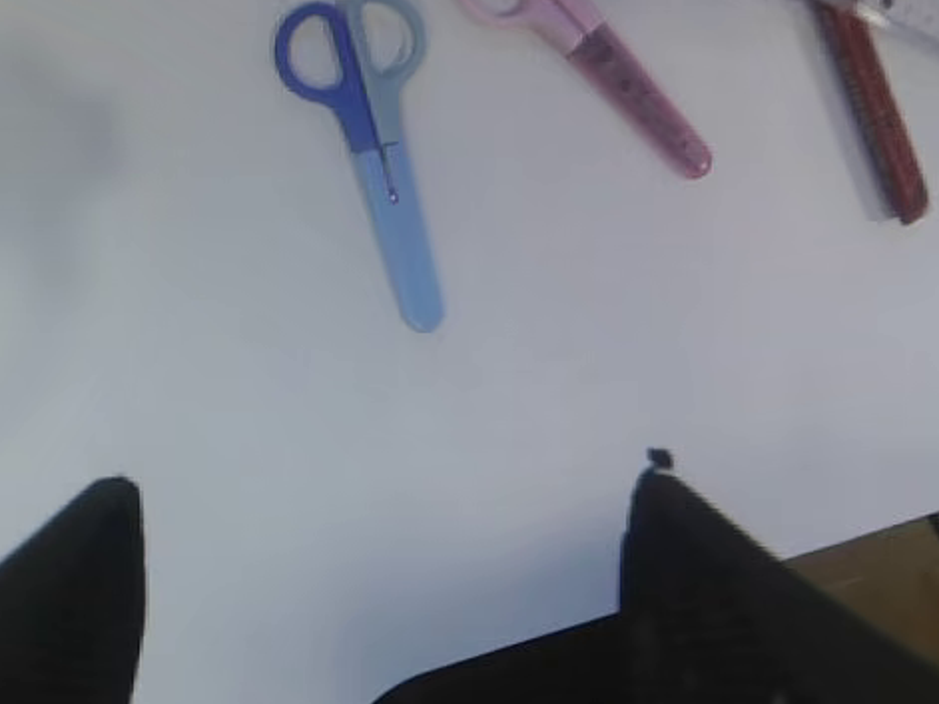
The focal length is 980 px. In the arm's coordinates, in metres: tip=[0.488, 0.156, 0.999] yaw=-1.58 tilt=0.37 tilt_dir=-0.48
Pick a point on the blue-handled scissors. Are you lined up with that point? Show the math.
Blue-handled scissors: at (371, 140)
Spot straight below the gripper: (265, 360)
Offset right in the image ≈ 0.036 m
Offset up in the image ≈ 0.077 m
Image right, in the arm's axes = (cos(yaw), sin(yaw)) = (cos(-1.58), sin(-1.58)) = (-0.009, -1.000)
Image up, in the arm's axes = (-sin(yaw), cos(yaw)) = (1.000, -0.009)
Move = offset right · image right + offset up · image up = 0.036 · (-0.009, -1.000) + 0.077 · (1.000, -0.009) = (0.077, -0.037) m
New position = tip + move = (0.488, 0.156) + (0.077, -0.037) = (0.565, 0.119) m
Length of the move = √(0.077² + (-0.037)²) = 0.085 m
Lined up (within 0.02 m)? 0.085 ≥ 0.02, so no
